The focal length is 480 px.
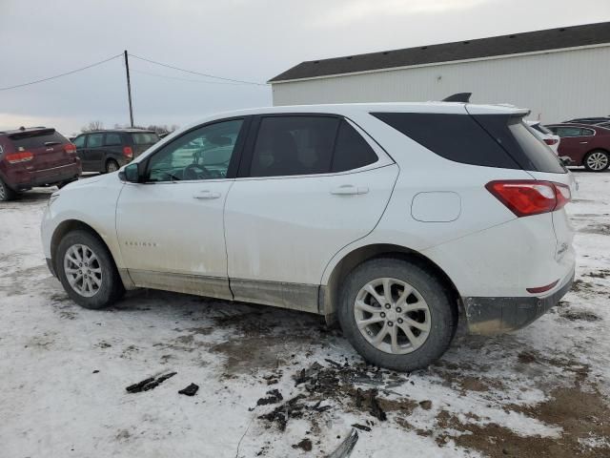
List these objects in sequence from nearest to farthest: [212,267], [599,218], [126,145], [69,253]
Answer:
[212,267], [69,253], [599,218], [126,145]

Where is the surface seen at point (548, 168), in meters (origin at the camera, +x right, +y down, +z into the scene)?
(1.48, -0.37, 2.94)

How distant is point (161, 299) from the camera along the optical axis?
15.5 ft

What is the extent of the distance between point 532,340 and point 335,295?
1.56m

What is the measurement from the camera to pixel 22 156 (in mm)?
11492

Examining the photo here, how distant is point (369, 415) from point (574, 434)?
41.3 inches

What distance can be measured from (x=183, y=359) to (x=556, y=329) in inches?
112

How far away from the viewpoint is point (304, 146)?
3395mm

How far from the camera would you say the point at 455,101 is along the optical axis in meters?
3.58

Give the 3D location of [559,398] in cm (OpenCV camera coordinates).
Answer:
(149, 99, 282)

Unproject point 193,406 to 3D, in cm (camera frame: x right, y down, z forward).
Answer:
(-64, 103, 280)

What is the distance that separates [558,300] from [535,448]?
3.21 feet

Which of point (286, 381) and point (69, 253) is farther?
point (69, 253)

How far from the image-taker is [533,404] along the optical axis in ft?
9.10

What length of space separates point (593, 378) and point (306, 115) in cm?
255

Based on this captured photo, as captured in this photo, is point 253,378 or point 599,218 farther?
point 599,218

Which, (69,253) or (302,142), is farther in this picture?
(69,253)

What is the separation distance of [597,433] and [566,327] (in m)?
1.43

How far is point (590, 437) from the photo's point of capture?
8.07 ft

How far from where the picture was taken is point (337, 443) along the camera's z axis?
245 cm

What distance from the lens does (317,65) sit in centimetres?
3331

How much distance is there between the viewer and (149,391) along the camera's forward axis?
117 inches

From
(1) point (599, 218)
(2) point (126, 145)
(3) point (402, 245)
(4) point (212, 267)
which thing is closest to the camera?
(3) point (402, 245)
